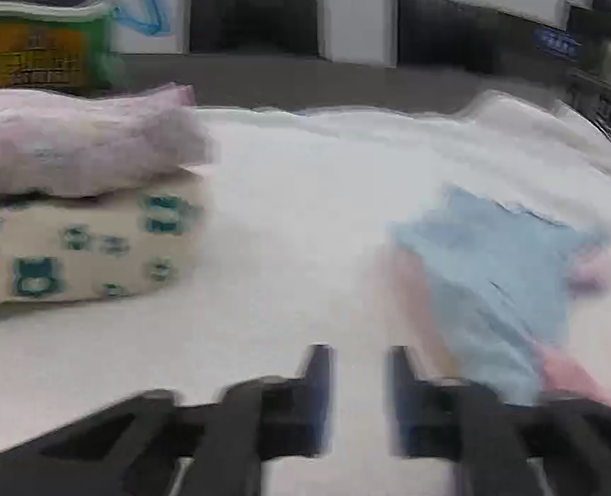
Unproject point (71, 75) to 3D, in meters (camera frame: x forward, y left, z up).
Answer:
(0.586, 0.296, 0.211)

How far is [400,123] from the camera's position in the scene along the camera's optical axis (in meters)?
0.627

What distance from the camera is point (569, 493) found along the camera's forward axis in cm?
6.7

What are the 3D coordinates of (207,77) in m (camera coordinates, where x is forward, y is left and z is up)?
(0.705, 0.141, 0.236)

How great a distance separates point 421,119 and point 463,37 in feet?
4.527

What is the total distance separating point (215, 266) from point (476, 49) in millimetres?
1871

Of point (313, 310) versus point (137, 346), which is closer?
point (137, 346)

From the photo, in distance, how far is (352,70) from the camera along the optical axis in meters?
0.867

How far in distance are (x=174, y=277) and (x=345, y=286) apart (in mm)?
103

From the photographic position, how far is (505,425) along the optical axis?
0.082 metres

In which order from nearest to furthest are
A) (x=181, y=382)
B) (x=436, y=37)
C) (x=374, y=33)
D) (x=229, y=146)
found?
(x=181, y=382) → (x=229, y=146) → (x=436, y=37) → (x=374, y=33)

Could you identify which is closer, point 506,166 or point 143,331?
point 143,331

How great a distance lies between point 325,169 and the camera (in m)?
0.473

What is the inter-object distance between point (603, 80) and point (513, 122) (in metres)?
0.258

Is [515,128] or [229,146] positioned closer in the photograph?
[229,146]

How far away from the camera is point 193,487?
0.068 meters

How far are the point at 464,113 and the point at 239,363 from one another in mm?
588

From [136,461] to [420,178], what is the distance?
1.472 feet

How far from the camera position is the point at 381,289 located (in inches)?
12.78

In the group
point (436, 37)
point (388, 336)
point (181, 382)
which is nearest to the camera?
point (181, 382)

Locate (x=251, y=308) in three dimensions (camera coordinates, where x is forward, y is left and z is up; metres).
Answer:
(0.291, 0.030, -0.034)

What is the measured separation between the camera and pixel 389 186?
0.461 metres

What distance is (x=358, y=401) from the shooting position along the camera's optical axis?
9.48 inches
